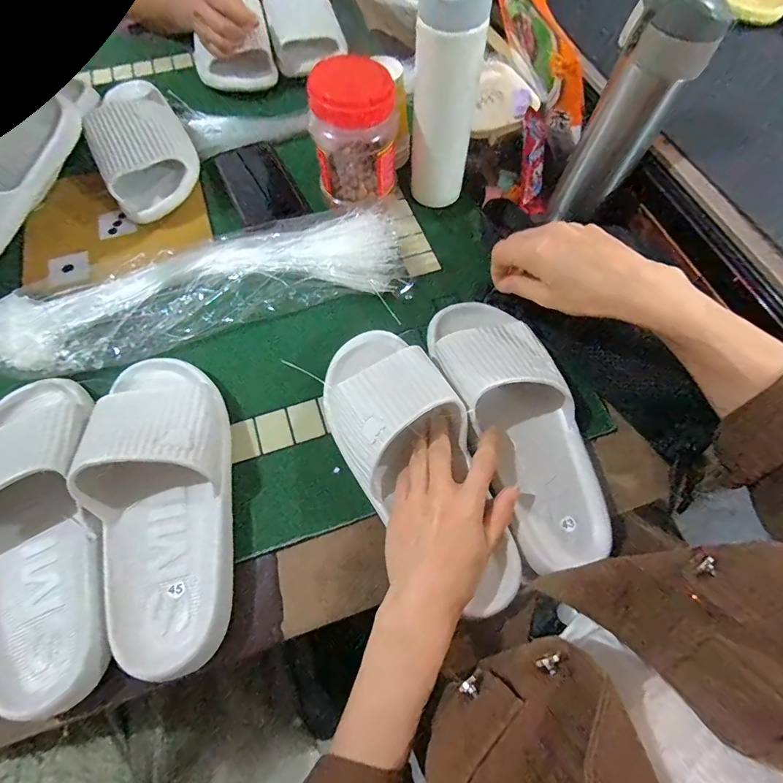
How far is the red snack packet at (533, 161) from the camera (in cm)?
49.5
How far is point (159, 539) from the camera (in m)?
0.297
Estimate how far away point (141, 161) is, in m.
0.477
